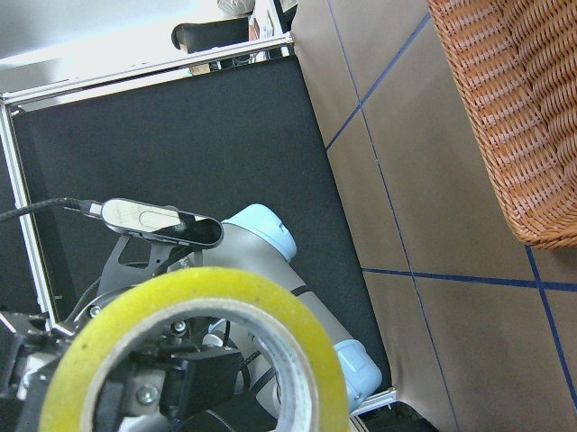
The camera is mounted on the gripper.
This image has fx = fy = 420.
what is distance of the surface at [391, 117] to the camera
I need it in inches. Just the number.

32.0

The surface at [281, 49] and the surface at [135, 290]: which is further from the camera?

surface at [281, 49]

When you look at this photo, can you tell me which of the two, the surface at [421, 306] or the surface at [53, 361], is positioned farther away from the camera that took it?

surface at [421, 306]

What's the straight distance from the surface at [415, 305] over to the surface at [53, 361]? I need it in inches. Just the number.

34.2

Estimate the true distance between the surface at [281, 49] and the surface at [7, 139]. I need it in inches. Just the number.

34.4

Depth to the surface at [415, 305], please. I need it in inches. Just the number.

37.7

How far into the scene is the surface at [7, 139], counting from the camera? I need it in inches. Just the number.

47.4

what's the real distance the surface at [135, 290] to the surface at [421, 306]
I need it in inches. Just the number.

33.9

